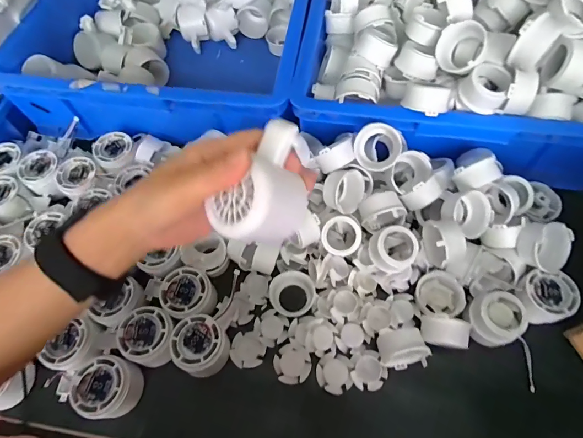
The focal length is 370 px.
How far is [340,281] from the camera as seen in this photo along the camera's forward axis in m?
0.441

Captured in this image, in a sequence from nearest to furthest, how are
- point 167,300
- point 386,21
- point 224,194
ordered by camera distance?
point 224,194 < point 167,300 < point 386,21

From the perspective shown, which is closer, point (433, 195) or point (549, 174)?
point (433, 195)

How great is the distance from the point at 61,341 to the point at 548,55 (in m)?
0.604

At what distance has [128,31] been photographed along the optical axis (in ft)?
1.966

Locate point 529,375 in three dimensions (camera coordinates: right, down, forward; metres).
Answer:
(0.262, 0.172, 0.401)

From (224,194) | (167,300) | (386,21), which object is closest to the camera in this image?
(224,194)

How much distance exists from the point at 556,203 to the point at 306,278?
34.0 cm

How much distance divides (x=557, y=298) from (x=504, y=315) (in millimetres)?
61

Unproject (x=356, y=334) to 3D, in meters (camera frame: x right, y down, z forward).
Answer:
(0.075, 0.133, 0.423)

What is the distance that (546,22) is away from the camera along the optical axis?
13.93 inches

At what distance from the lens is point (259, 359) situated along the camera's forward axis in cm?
41.7

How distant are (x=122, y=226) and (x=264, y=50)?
1.697 ft

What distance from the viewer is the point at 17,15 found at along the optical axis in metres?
0.524

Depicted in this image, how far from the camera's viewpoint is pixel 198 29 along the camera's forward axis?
2.098ft

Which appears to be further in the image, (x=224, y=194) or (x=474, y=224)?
(x=474, y=224)

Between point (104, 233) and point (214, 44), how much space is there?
0.512 meters

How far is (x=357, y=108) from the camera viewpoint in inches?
17.23

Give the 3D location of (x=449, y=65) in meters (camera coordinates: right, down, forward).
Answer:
(0.185, -0.179, 0.428)

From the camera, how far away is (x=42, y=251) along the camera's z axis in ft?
0.872

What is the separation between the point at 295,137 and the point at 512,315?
0.326m

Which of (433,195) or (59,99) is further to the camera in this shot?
(59,99)

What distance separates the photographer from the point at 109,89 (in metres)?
0.466
